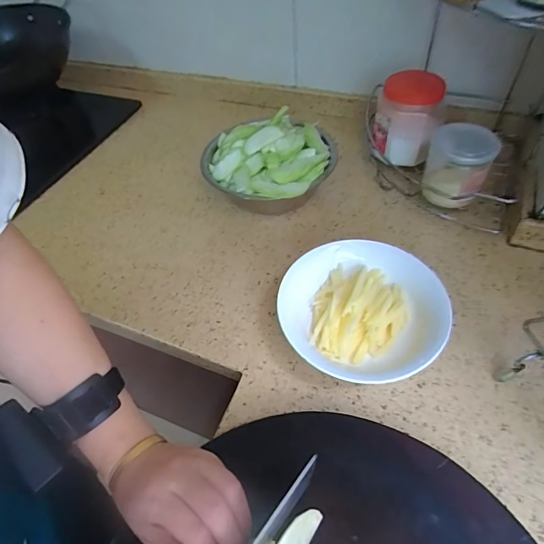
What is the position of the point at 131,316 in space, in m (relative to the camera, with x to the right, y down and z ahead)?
(-0.184, 0.059, 0.504)

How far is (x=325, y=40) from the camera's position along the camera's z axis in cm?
73.7

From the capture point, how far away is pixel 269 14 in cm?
74.1

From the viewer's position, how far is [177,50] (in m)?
0.960

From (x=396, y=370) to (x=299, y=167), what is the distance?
31.2cm

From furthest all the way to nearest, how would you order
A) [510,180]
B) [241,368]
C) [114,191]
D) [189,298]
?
[114,191], [510,180], [189,298], [241,368]

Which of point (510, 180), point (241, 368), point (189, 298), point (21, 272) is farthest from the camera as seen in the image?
point (510, 180)

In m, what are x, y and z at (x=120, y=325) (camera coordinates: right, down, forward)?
(-0.195, 0.069, 0.498)

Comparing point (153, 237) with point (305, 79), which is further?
point (305, 79)

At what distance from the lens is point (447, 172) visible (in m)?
0.582

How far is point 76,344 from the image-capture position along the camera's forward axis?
0.317 meters

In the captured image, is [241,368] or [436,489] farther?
[241,368]

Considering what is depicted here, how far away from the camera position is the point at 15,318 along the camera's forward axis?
293 millimetres

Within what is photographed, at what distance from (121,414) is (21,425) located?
0.237ft

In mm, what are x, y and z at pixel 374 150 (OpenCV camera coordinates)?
(170, -202, 641)

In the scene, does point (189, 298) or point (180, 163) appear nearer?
point (189, 298)

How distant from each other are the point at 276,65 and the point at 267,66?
27mm

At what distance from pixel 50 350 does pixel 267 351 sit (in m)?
0.234

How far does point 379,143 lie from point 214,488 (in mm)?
562

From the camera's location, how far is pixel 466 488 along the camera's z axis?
323 mm

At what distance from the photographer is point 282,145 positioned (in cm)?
56.3

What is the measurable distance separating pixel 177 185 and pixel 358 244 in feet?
1.161

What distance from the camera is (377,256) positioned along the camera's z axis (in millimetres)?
485
